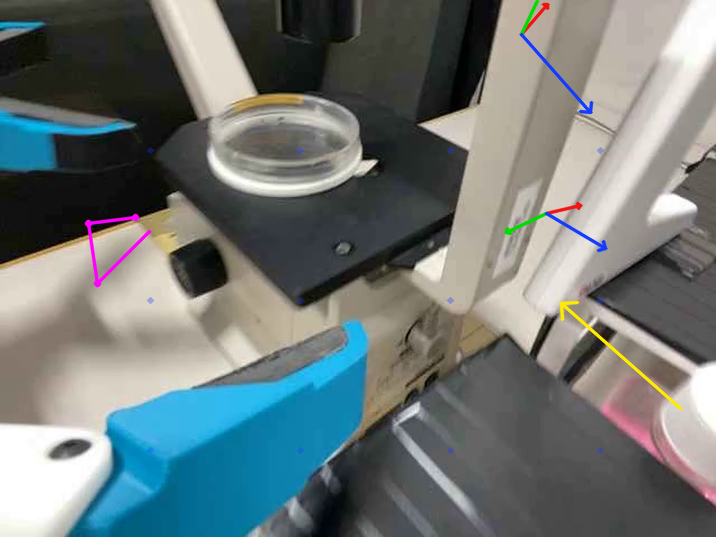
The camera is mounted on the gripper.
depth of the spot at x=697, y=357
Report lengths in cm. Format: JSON {"value_cm": 26.8}
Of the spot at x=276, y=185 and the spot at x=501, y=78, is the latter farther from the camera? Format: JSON {"value": false}
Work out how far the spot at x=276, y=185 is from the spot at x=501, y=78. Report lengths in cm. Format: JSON {"value_cm": 13.4}
